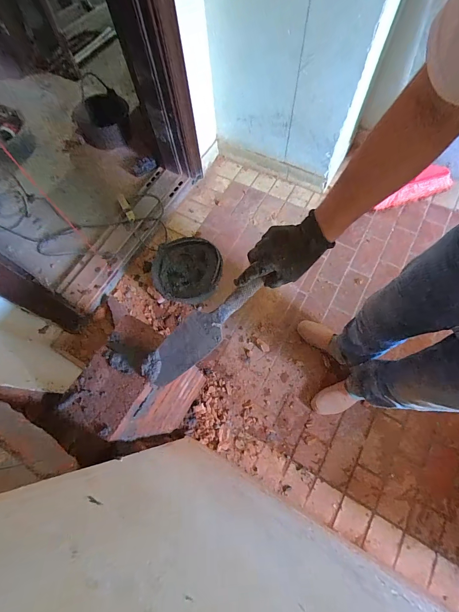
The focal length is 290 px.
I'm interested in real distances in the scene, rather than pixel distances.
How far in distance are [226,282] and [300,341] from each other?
0.379 metres

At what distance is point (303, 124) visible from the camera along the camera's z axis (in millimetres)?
1232

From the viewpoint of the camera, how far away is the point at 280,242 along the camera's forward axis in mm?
461

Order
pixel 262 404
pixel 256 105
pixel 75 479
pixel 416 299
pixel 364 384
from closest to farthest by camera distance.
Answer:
pixel 75 479 < pixel 416 299 < pixel 364 384 < pixel 262 404 < pixel 256 105

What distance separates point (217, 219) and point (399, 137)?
1.105m

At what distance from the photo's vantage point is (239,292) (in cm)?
52.8

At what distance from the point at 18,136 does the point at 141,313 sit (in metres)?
1.116

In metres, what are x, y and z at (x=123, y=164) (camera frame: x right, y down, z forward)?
(-0.524, -0.699, 1.435)

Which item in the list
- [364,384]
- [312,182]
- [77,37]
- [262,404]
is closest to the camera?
[364,384]

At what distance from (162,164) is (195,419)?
1179 mm

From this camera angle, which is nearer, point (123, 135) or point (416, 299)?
point (416, 299)

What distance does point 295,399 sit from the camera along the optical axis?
1.102 m

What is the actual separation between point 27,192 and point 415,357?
1.776 meters

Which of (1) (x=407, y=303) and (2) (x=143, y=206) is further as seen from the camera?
(2) (x=143, y=206)

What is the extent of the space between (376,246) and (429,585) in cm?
119.4

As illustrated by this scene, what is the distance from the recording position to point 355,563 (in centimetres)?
73.2

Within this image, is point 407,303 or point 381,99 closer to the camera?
point 407,303

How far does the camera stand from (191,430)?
3.454 ft

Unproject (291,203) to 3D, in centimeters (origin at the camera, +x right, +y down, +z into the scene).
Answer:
(30.4, -50.1, 143.4)

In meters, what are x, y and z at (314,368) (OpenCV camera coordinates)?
(0.329, 0.243, 1.132)

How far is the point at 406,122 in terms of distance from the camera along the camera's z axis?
367 millimetres

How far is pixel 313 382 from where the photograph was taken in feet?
3.662

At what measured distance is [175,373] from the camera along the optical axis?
57.3 centimetres
